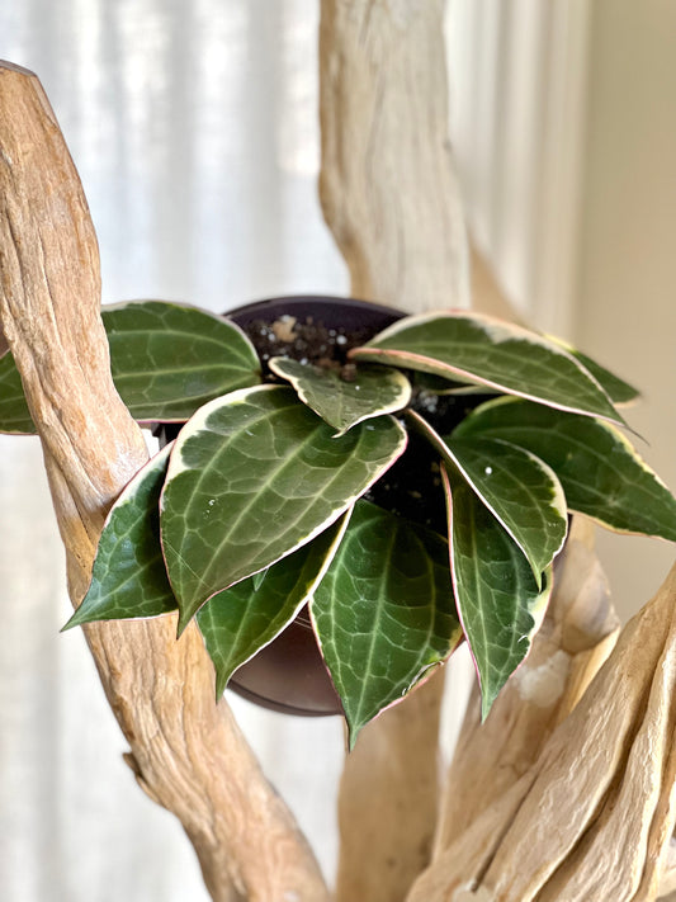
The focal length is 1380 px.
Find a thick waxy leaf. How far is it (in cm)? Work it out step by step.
Pixel: (490, 358)
Edge pixels: (381, 333), (617, 411)
Size in pixels = sqrt((617 - 381)**2 + (411 - 333)**2) = 249 px
Actual size ~ 9.5 cm
Distance = focal length * actual size / size in pixels = 1380 * 9.5 / 249 = 52.7 cm
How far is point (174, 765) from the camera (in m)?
0.517
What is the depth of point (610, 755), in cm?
48.4
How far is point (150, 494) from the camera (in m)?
0.458
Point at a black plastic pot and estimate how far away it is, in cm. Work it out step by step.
Pixel: (296, 646)
Edge pixels: (284, 711), (318, 300)
Size in pixels = sqrt((318 - 284)**2 + (711 - 300)**2) = 412 px
Actual size ~ 16.0 cm
Distance = focal length * actual size / size in pixels = 1380 * 16.0 / 412 = 53.6 cm
